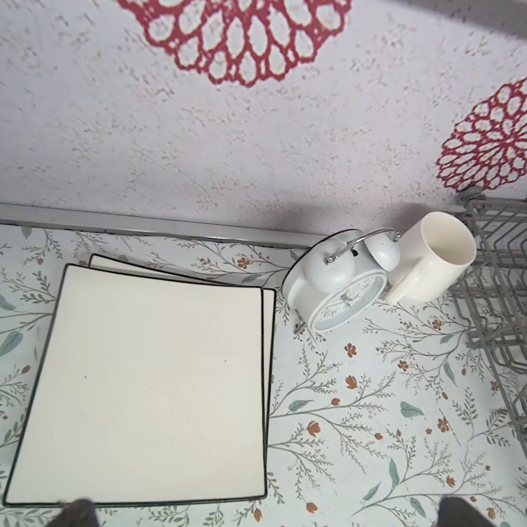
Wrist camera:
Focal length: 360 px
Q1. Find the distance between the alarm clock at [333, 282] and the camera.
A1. About 33.4 centimeters

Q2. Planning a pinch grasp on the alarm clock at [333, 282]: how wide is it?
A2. About 12.7 centimeters

